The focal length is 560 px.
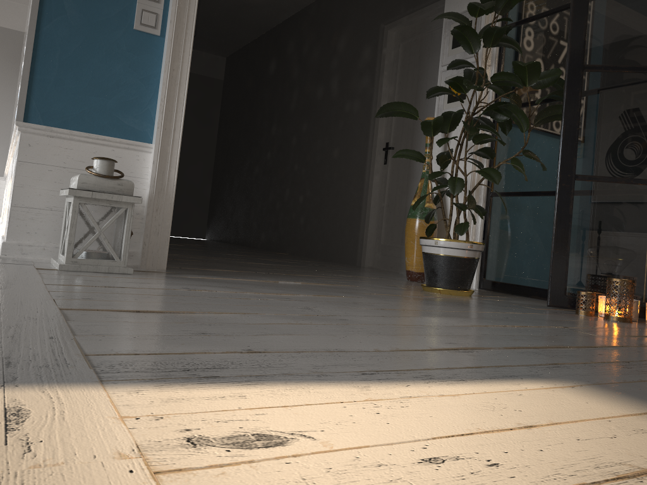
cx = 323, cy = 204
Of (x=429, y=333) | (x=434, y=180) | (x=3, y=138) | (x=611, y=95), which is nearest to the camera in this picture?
(x=429, y=333)

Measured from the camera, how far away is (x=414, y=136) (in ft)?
16.1

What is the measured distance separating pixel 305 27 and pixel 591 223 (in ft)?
15.9

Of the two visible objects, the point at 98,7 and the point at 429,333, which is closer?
the point at 429,333

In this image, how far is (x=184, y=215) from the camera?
885cm

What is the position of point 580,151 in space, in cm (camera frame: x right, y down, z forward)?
(127, -26, 277)

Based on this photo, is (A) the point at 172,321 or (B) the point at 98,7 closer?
(A) the point at 172,321

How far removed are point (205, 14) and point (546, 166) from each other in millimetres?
5431

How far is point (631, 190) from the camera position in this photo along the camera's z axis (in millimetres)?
2700

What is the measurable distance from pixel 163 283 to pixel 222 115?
7197 millimetres

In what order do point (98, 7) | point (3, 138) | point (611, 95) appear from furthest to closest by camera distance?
point (3, 138) → point (611, 95) → point (98, 7)

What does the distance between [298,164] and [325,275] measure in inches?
125

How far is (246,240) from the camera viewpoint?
7.52 m

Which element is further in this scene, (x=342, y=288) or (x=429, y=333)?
(x=342, y=288)

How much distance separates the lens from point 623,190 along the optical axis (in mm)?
2709

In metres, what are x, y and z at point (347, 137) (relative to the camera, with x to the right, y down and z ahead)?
(0.24, -0.67, 5.60)

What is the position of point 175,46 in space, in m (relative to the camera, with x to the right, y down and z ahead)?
(-0.72, -0.77, 2.73)

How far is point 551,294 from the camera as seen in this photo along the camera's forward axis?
2739 millimetres

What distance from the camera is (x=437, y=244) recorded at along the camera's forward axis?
2.99m

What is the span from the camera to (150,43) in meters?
2.70

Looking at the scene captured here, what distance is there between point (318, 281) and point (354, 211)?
2.49 meters

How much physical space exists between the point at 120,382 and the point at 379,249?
173 inches

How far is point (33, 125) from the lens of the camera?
7.95 ft
